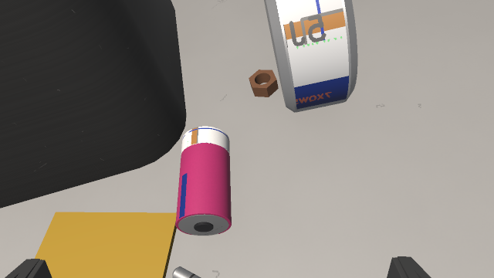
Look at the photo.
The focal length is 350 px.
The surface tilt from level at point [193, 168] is 8 deg.
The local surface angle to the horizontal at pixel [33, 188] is 90 deg.
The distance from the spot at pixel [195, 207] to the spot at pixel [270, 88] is 9.5cm.
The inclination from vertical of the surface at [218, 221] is 0 deg.
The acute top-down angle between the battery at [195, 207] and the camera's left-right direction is 87 deg.
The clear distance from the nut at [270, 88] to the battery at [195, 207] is 4.2cm.
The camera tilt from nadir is 39 deg.
